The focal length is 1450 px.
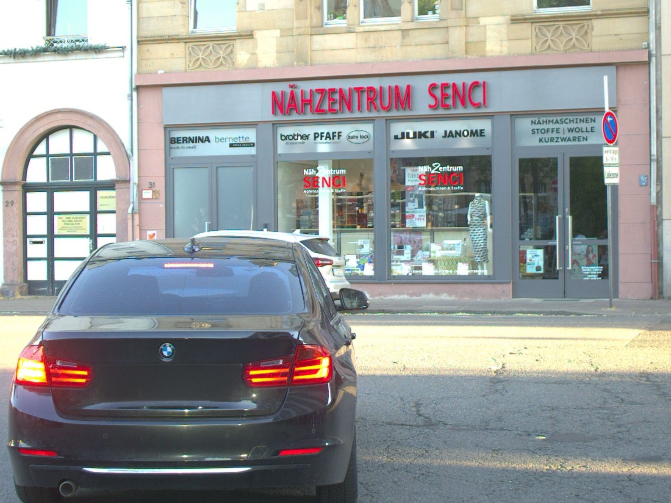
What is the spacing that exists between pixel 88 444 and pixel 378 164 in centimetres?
2580

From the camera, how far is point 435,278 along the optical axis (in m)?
28.4

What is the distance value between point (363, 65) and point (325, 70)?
2.72ft

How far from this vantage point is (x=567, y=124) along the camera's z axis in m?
27.6

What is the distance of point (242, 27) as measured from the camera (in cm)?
2998

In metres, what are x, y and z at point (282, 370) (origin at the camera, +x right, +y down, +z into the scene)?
(-0.25, 0.55, 6.80)

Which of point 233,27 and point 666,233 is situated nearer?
point 666,233

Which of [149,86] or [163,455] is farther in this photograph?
[149,86]

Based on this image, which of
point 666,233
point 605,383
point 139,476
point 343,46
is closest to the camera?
point 139,476

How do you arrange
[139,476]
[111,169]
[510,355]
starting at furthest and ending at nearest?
[111,169] > [510,355] > [139,476]

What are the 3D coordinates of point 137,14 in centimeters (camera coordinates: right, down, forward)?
(-415, -495, 3039)

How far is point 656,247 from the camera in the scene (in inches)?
1062

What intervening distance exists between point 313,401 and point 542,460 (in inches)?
112

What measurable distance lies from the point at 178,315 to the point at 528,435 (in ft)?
12.9

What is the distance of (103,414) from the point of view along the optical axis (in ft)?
22.1

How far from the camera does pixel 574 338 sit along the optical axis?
17287 millimetres

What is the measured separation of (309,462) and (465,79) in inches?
861

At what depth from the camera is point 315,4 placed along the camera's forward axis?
29.1m

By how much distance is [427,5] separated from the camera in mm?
28546

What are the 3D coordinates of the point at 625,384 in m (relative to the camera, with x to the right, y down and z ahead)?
(2.54, 1.16, 12.75)

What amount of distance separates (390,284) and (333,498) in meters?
21.8

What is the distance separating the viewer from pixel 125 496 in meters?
6.95
